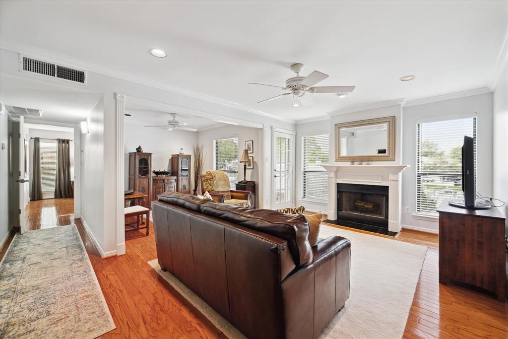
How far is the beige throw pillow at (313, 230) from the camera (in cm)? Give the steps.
Edges: (305, 214), (315, 246)
True size ~ 25.1 cm
Size in the image = sqrt((315 - 305)**2 + (246 - 214)**2) = 34 px
Focal length ~ 220 px
Depth = focal length * true size / size in the image = 220 * 25.1 / 34 = 162.4 cm
